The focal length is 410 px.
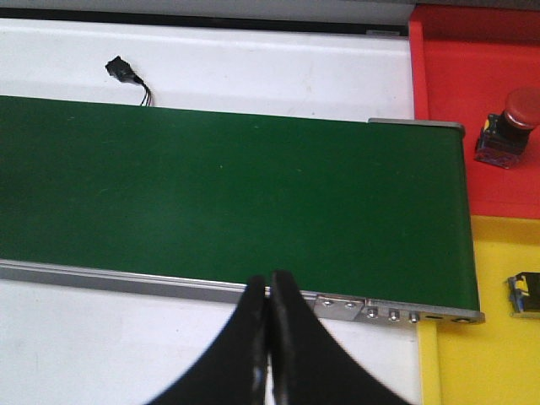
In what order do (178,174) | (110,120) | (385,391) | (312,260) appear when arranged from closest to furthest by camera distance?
1. (385,391)
2. (312,260)
3. (178,174)
4. (110,120)

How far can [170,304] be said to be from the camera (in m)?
0.359

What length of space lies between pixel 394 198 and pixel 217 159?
0.144m

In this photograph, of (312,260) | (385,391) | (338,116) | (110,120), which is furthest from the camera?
(338,116)

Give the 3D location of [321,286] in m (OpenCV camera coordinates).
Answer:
(0.038, 0.066, 0.292)

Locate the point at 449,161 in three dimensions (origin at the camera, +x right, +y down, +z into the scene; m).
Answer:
(0.144, -0.025, 0.331)

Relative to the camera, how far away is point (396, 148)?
339 mm

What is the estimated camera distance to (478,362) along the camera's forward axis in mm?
326

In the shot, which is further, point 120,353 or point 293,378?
point 120,353

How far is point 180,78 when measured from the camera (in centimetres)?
47.0

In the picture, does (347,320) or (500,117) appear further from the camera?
(500,117)

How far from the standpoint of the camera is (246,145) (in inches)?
13.61

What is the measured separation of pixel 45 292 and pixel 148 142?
0.530ft

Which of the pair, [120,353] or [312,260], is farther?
[120,353]

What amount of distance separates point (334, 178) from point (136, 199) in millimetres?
157

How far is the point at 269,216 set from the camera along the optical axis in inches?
12.52

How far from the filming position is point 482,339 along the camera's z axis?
333 mm

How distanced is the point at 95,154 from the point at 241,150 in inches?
4.78

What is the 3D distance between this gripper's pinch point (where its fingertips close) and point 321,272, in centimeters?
18.5

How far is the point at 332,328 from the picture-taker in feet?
1.128

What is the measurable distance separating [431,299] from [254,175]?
15.8cm

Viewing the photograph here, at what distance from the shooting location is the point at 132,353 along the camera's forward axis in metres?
0.342

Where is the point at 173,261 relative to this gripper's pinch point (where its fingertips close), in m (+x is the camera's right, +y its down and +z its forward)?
(-0.072, 0.018, 0.188)

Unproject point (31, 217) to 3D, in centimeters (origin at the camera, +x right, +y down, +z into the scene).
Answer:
(-18.3, 1.9, 32.6)

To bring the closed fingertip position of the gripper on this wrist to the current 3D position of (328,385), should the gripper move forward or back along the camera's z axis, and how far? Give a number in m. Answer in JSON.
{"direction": "back", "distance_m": 0.052}

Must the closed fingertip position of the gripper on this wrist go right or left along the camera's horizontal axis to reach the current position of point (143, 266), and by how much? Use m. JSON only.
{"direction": "left", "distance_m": 0.093}

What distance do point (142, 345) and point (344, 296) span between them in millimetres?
175
